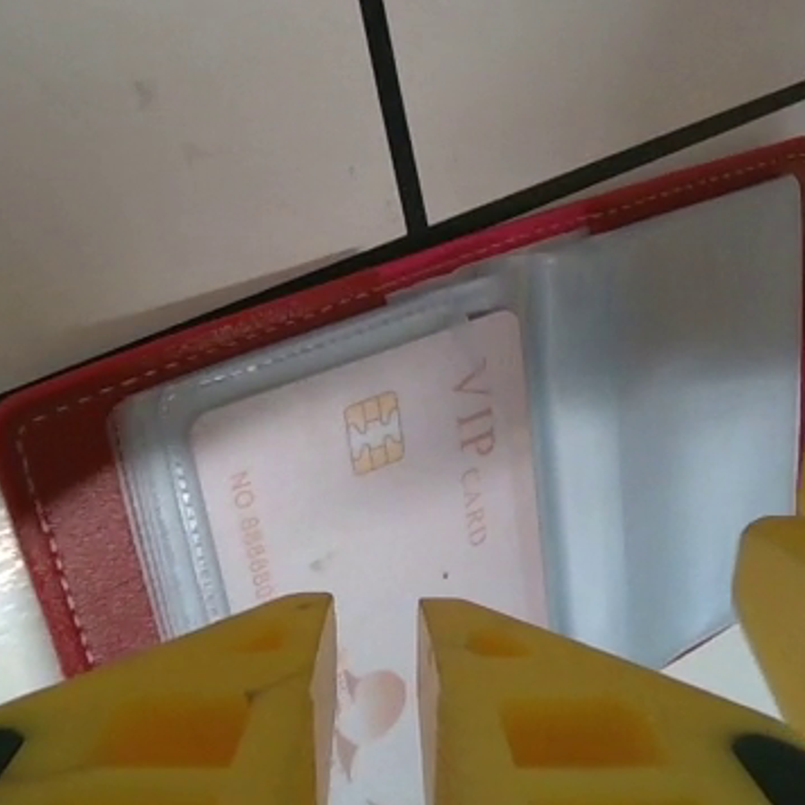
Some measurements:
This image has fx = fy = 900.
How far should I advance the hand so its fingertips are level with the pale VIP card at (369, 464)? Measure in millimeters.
about 40 mm
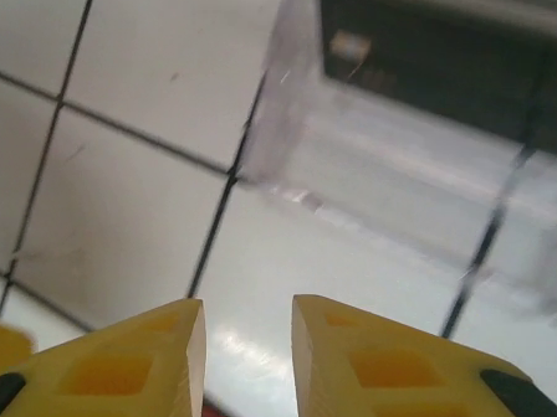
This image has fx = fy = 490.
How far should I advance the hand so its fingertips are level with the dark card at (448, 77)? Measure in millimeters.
about 70 mm
